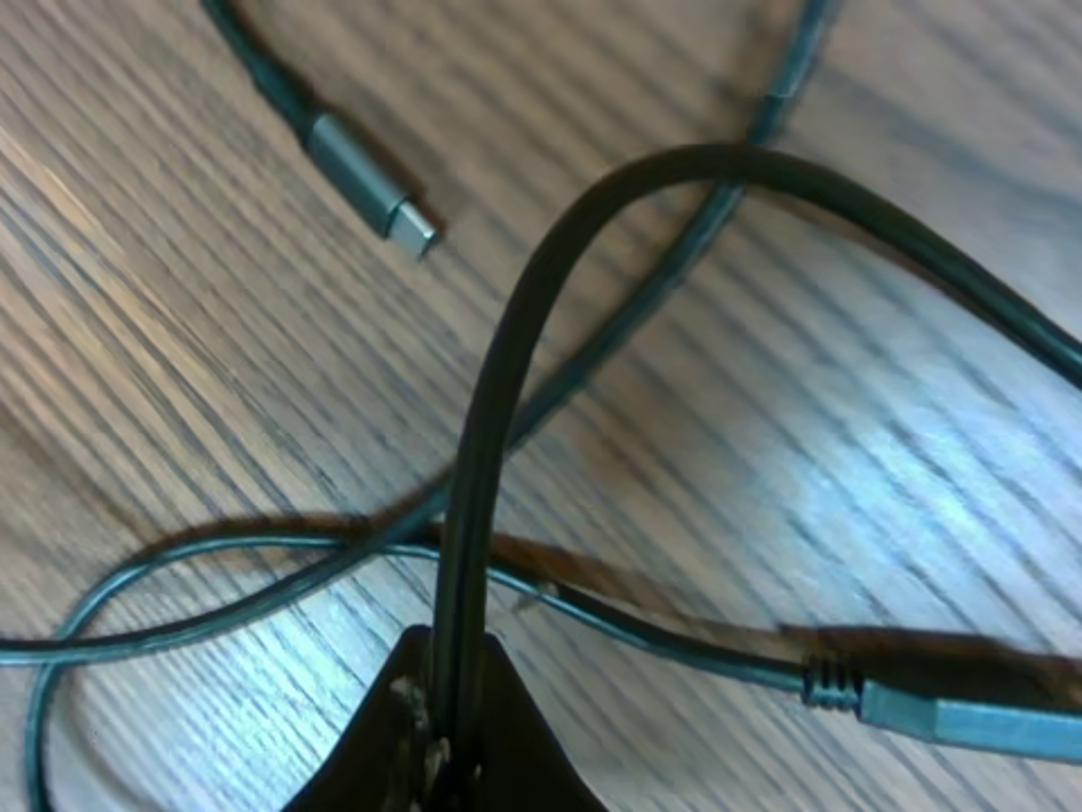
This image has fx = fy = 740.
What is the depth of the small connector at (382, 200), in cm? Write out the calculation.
Actual span ≈ 2.9 cm
Edges: (312, 128), (427, 246)
Apparent span = √((427 - 312)² + (246 - 128)²) = 165 px
Depth = focal length × actual span / apparent span = 740 × 2.9 / 165 = 13.0 cm
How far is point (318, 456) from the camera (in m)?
0.14
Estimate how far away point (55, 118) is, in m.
0.15
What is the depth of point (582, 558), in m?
0.13
